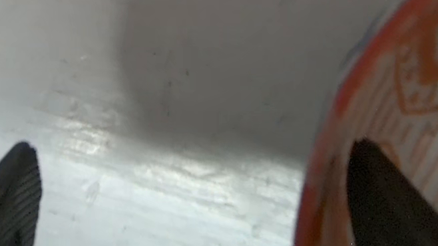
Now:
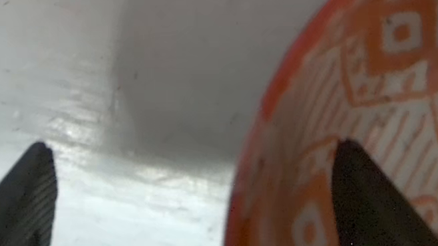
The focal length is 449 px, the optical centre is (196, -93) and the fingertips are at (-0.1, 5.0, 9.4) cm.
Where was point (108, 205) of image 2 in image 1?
[156, 197]
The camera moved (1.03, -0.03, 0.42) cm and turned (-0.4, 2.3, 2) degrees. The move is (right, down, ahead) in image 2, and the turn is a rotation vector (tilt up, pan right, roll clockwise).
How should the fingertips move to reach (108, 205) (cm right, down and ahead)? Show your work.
In image 1: (156, 197)
Lens distortion: small
Without the rotation = (156, 197) rotated by (0.4, -2.3, -2) degrees = (148, 195)
Shift in x = 148 - 108 = 40 px
Pixels from centre = 148 - 196 = -48 px
Depth = (focal length × move right - pixels from centre × move ahead) / shift = (449 × 1.03 - (-48) × 0.42) / 40 = (462.47 - (-20.16)) / 40 = 482.63 / 40 = 12.1 cm
Right of the camera ≈ -2.4 cm
Down from the camera ≈ 7.5 cm
Offset = (right, down, depth) - fingertips = (-2.4, 7.5, 12.1) - (-0.1, 5.0, 9.4) = (-2.3, 2.5, 2.7) cm
Between the fingers? no
